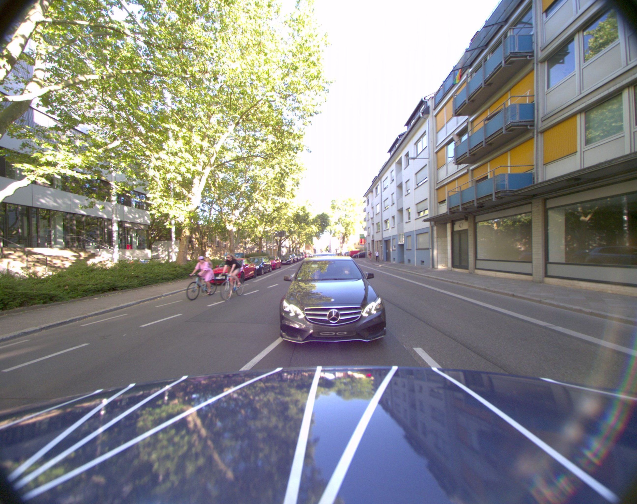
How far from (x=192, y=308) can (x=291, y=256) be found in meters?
26.2

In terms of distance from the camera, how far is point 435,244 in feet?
56.4

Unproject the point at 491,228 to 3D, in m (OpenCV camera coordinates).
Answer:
(9.81, -1.46, 12.76)

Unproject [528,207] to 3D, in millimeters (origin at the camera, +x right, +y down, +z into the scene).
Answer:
(8838, -2011, 9493)

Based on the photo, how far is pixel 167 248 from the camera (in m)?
36.9

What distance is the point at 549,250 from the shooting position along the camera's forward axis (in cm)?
874

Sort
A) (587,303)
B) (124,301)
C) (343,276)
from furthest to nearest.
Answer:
(124,301) > (587,303) > (343,276)

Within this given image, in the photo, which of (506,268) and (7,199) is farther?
(506,268)

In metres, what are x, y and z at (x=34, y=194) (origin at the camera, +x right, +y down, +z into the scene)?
(-21.31, -4.47, 16.70)

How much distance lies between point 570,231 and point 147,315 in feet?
67.7

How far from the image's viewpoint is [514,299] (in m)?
7.43

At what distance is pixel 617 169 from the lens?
227 inches

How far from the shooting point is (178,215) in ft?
41.4

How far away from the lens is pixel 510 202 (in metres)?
9.71

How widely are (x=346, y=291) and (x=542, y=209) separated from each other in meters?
9.78

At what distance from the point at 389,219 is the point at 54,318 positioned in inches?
1130

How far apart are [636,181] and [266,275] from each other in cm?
1834

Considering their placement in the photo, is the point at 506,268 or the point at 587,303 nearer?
the point at 587,303

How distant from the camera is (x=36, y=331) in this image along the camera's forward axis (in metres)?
5.36

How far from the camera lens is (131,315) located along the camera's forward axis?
22.7 feet

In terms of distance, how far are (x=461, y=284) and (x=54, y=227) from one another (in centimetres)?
3059

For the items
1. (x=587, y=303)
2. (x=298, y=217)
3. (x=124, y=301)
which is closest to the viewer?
(x=587, y=303)
